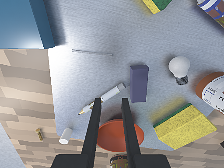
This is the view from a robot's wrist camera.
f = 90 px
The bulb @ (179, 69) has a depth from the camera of fourteen centimetres.
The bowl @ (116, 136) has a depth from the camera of twenty-five centimetres.
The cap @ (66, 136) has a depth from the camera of twenty-two centimetres.
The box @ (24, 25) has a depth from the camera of eleven centimetres.
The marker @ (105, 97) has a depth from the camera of eighteen centimetres.
